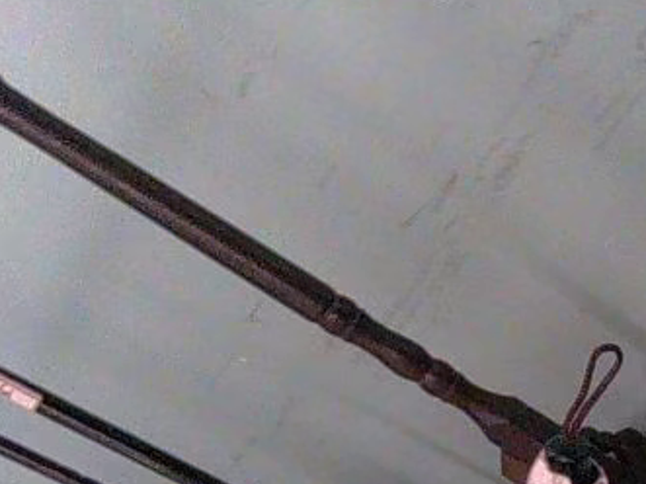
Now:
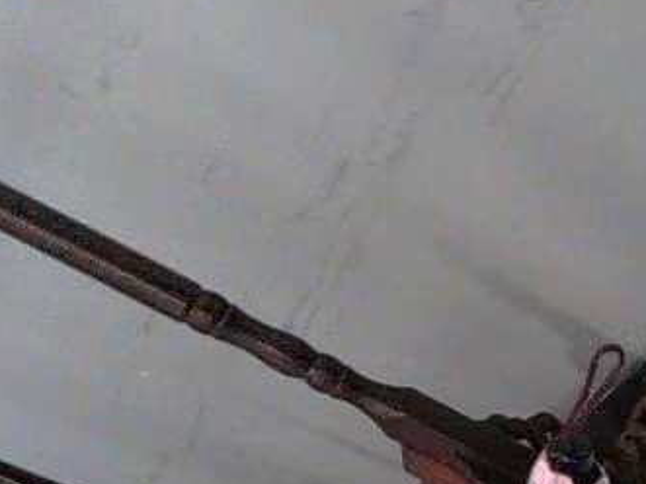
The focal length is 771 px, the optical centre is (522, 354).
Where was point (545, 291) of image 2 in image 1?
[632, 309]
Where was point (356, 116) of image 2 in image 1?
[471, 133]
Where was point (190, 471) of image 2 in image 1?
[274, 454]
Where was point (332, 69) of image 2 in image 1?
[454, 89]
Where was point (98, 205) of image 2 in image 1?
[221, 202]
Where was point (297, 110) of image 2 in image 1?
[416, 125]
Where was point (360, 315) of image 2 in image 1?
[452, 319]
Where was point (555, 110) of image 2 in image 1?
out of view
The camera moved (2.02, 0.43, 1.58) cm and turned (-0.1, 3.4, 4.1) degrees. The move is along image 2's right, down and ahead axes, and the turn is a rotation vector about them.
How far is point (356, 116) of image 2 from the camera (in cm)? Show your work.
Match in image 1: (471, 133)
Lens distortion: small
With the camera's turn undone = (471, 133) rotated by (0.1, -3.4, -4.1) degrees = (409, 136)
Shift in x = 409 − 356 = 53 px
Pixels from centre = 409 − 522 = -113 px
Depth = (focal length × move right − pixels from centre × move ahead) / shift = (771 × 2.02 − (-113) × 1.58) / 53 = (1557.42 − (-178.54)) / 53 = 1735.96 / 53 = 32.8 cm
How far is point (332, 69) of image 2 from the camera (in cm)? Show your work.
Match in image 1: (454, 89)
Lens distortion: small
With the camera's turn undone = (454, 89) rotated by (0.1, -3.4, -4.1) degrees = (389, 93)
Shift in x = 389 − 332 = 57 px
Pixels from centre = 389 − 522 = -133 px
Depth = (focal length × move right − pixels from centre × move ahead) / shift = (771 × 2.02 − (-133) × 1.58) / 57 = (1557.42 − (-210.14)) / 57 = 1767.56 / 57 = 31.0 cm
